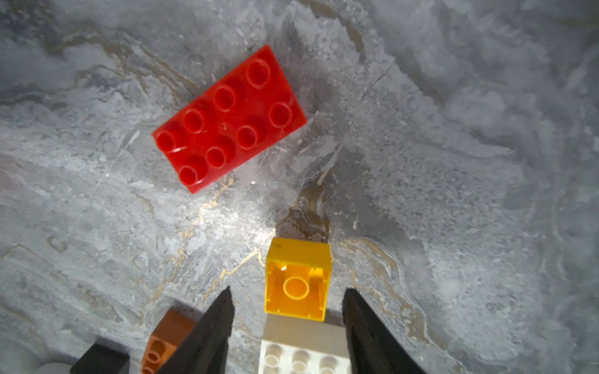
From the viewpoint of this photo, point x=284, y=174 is 112 mm away.
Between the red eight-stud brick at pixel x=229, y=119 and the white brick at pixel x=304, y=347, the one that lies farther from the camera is the white brick.
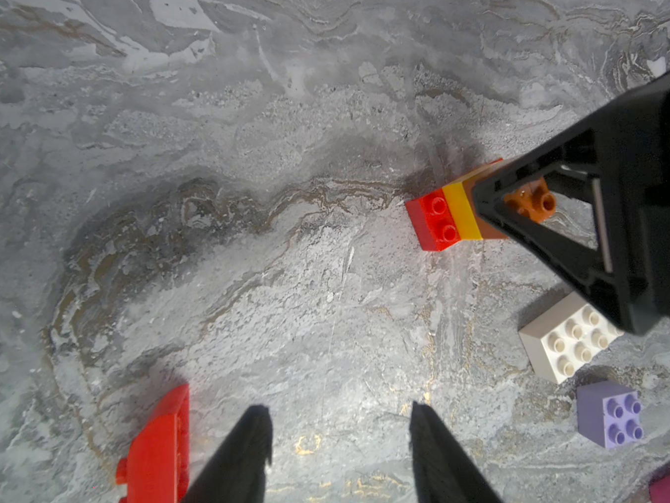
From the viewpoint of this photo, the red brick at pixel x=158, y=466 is 145 mm away.
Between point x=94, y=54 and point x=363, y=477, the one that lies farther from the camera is point x=363, y=477.
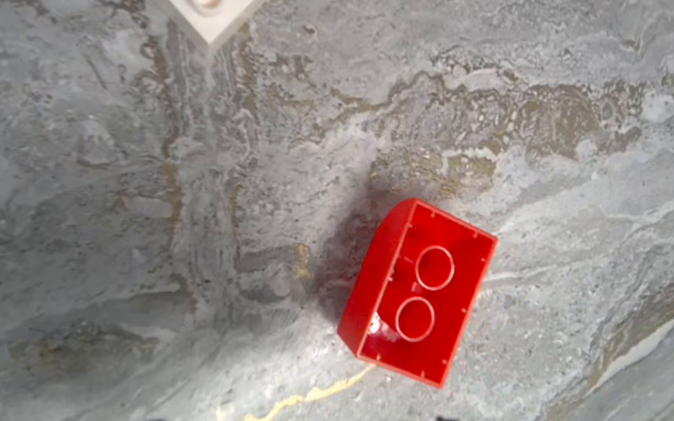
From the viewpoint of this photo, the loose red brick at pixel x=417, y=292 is 138 mm away.
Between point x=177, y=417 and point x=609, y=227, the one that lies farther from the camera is point x=609, y=227.
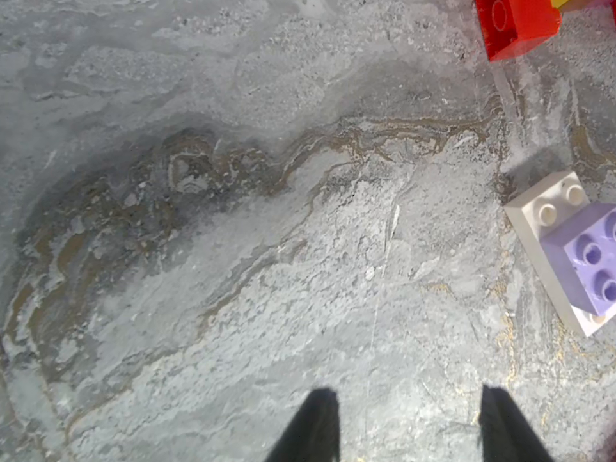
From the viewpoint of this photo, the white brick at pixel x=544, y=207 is 171 mm away.
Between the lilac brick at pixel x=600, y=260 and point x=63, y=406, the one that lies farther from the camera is point x=63, y=406.
